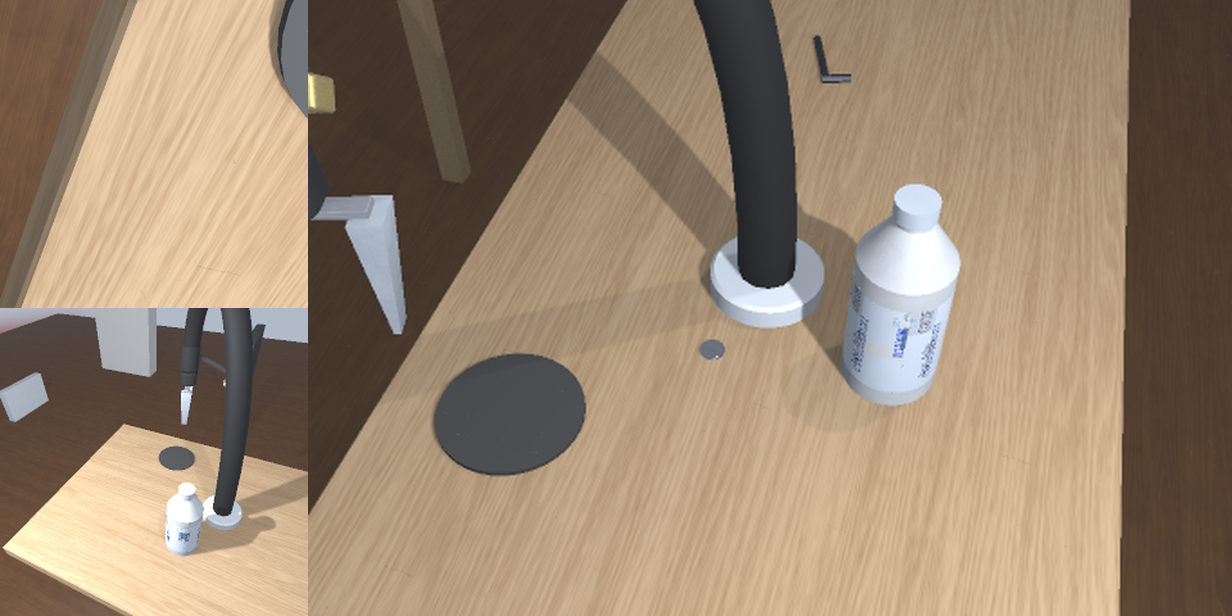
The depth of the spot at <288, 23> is 209 mm.
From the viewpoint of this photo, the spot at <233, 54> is 219 mm away.
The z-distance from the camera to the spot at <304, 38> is 214 mm.
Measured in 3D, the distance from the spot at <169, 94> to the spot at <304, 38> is 44 mm.
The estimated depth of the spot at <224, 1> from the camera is 205 mm.
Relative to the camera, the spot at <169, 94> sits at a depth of 226 mm.
